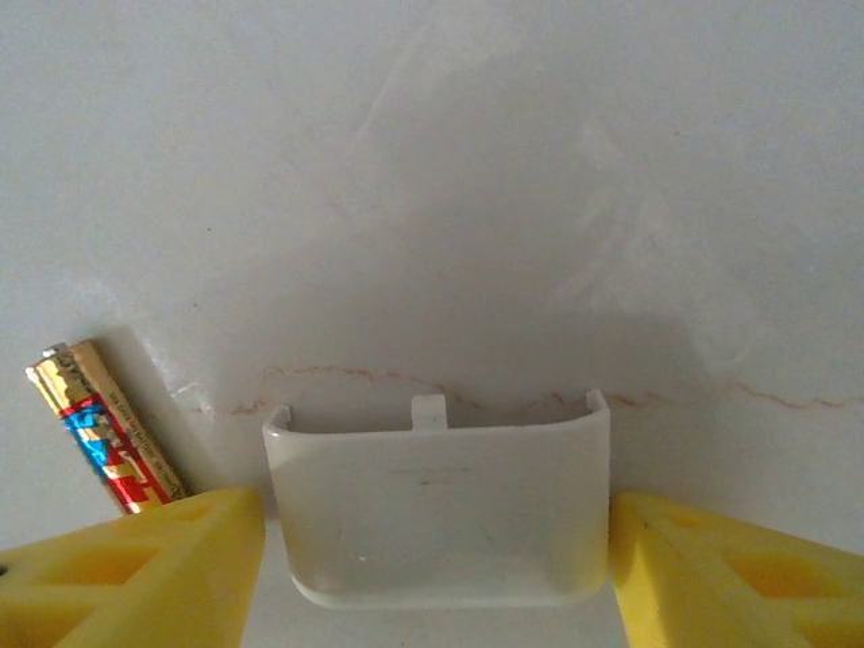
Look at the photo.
(1) Tapping the gold battery near (105, 425) on its left edge sends it which way, away from the centre or toward the centre of the image?
Options: toward the centre | away from the centre
Solution: toward the centre
(2) Rotating the image by a full turn, which half holds the gold battery near (105, 425), right or left?
Options: right | left
Solution: left
